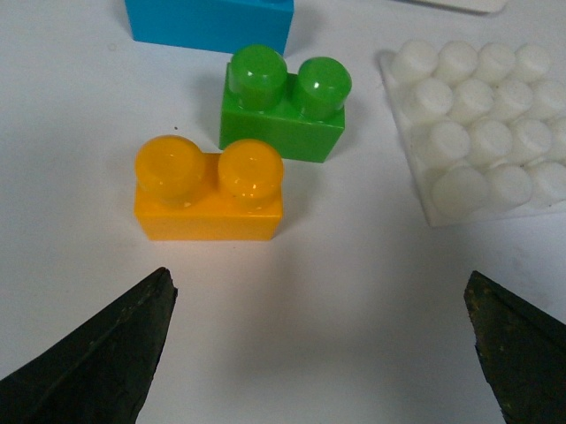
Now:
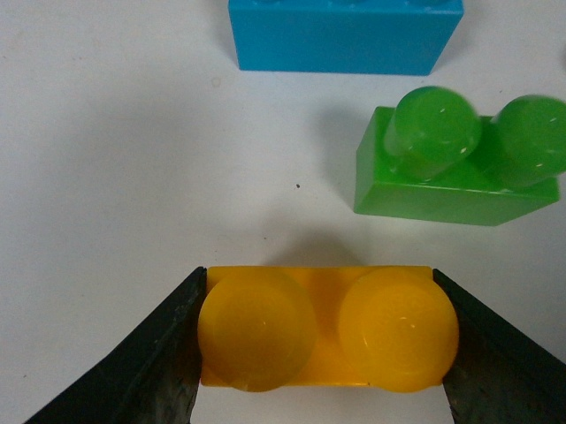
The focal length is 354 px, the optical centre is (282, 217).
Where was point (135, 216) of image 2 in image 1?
[32, 143]
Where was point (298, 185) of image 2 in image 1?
[176, 128]
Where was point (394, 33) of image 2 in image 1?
[249, 20]
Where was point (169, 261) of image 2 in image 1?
[62, 178]
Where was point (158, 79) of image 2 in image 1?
[59, 39]
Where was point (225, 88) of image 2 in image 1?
[120, 53]
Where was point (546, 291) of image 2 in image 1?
[354, 206]
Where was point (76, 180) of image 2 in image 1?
out of view
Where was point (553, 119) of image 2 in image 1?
[330, 70]
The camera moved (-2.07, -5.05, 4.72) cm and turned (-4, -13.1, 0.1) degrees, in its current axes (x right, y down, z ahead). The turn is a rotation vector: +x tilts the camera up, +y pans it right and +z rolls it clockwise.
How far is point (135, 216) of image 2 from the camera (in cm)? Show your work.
Same point in image 1: (32, 143)
Lens distortion: small
Corrected for the turn = (32, 143) rotated by (4, 13.1, -0.1) degrees = (135, 128)
Disparity in y = 128 - 216 = -88 px
Pixels from centre = 128 - 217 = -89 px
Depth = (focal length * move down - pixels from centre * move ahead) / disparity = (354 * (-5.05) - (-89) * 4.72) / (-88) = (-1787.7 - (-420.08)) / (-88) = -1367.62 / (-88) = 15.5 cm
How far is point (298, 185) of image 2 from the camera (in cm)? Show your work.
Same point in image 1: (176, 128)
Lens distortion: small
Corrected for the turn = (176, 128) rotated by (4, 13.1, -0.1) degrees = (259, 105)
Disparity in y = 105 - 185 = -80 px
Pixels from centre = 105 - 217 = -112 px
Depth = (focal length * move down - pixels from centre * move ahead) / disparity = (354 * (-5.05) - (-112) * 4.72) / (-80) = (-1787.7 - (-528.64)) / (-80) = -1259.06 / (-80) = 15.7 cm
